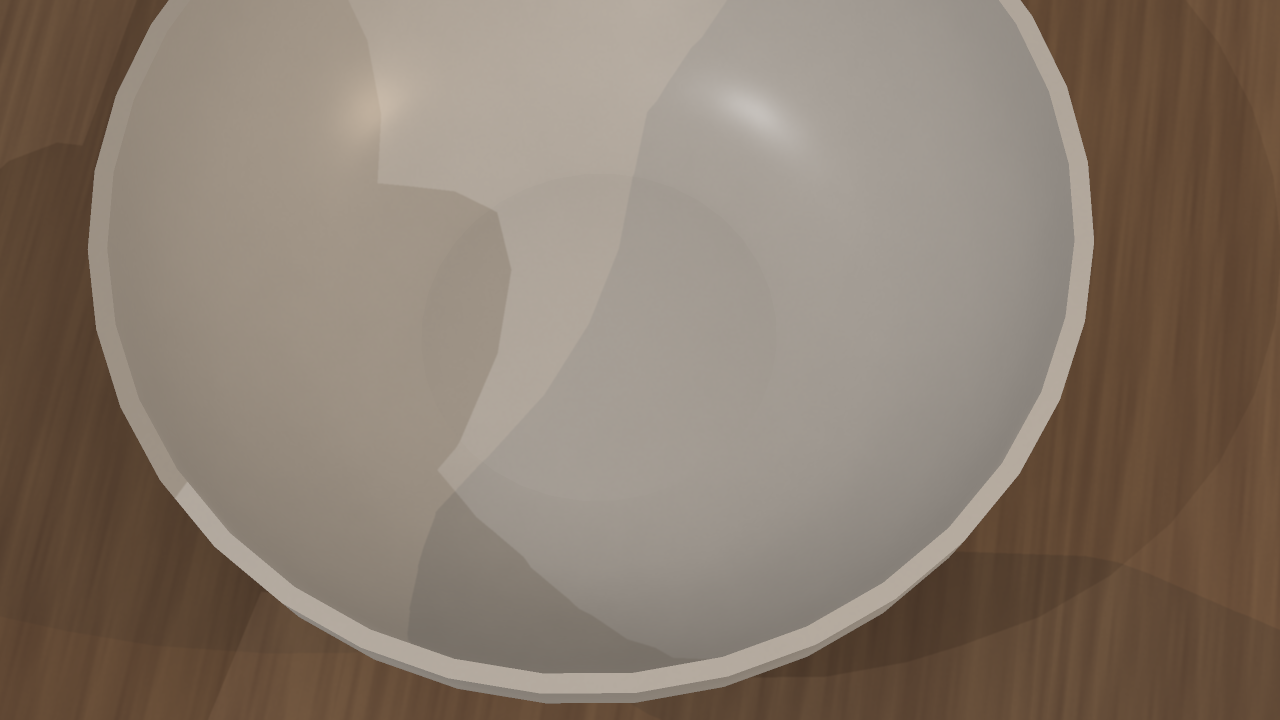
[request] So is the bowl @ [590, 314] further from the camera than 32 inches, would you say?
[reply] no
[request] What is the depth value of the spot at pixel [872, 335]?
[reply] 17.1 inches
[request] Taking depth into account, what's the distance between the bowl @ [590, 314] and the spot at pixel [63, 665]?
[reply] 4.2 inches
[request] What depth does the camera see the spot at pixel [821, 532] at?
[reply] 16.4 inches
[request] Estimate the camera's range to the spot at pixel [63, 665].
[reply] 16.7 inches
